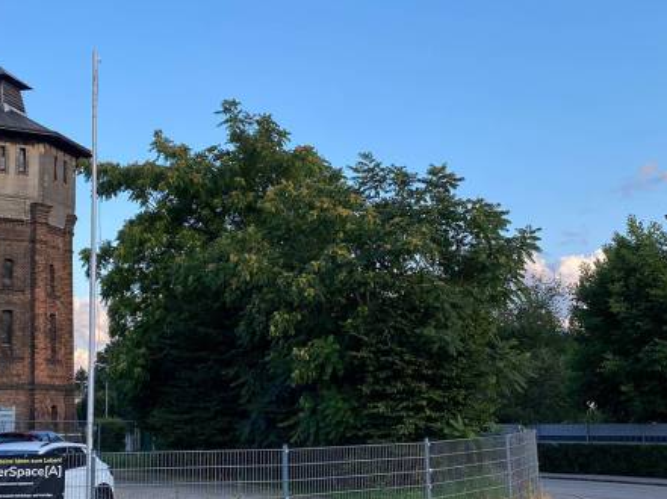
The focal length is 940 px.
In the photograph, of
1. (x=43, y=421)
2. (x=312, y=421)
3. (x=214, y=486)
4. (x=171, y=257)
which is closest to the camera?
(x=214, y=486)

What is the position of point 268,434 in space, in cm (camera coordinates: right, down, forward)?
(-174, 497, 2496)

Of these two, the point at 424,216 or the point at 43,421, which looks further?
the point at 43,421

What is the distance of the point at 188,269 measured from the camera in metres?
26.9

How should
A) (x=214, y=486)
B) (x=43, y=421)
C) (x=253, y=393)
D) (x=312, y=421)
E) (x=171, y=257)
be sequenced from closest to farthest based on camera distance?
(x=214, y=486), (x=312, y=421), (x=253, y=393), (x=171, y=257), (x=43, y=421)

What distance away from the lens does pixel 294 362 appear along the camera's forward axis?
21429mm

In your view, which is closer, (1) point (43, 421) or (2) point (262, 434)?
(2) point (262, 434)

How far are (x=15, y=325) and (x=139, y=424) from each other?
74.1 feet

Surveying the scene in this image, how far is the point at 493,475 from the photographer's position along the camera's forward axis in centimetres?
1597

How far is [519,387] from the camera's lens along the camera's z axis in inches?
907

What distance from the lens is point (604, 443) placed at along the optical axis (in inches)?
1370

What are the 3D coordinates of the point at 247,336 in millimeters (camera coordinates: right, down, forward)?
(-2211, 2228, 23886)

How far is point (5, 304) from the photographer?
5252 centimetres

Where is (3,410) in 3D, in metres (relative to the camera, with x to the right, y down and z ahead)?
(-17.86, 8.73, 49.59)

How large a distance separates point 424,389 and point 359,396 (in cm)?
151

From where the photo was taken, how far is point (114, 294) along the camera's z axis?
33.4 m

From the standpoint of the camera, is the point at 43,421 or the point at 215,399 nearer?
the point at 215,399

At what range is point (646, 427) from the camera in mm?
36874

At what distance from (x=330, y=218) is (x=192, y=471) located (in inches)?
424

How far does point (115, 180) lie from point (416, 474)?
2269 centimetres

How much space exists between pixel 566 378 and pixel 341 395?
2443 cm

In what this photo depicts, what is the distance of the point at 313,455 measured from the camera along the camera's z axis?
12.9 meters

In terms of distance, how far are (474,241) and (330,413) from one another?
17.3ft
